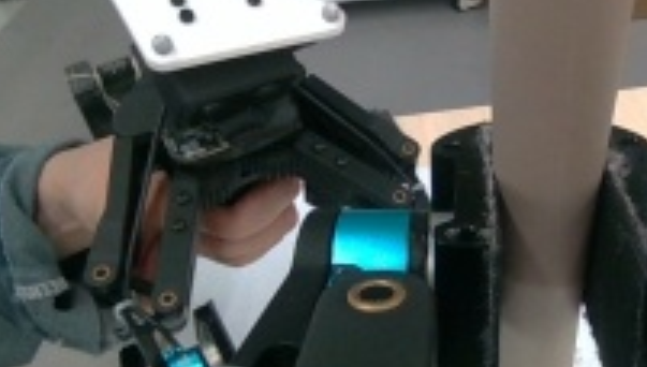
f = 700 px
**Depth to the spot at pixel <204, 27>, please.**
By my estimate, the spot at pixel <204, 27> is 24.1 cm from the camera.

**Which is at a greater distance from the camera, the spot at pixel <27, 320> or the spot at pixel <101, 17>?**
Of the pair the spot at pixel <27, 320> and the spot at pixel <101, 17>, the one farther out is the spot at pixel <101, 17>.

**i need the depth for the spot at pixel <11, 11>**
The z-distance from the camera to the spot at pixel <11, 11> is 256.0 cm.

**At what distance from the camera does the spot at pixel <239, 210> appear?**
From the viewpoint of this photo, the spot at pixel <239, 210> is 31.7 cm away.

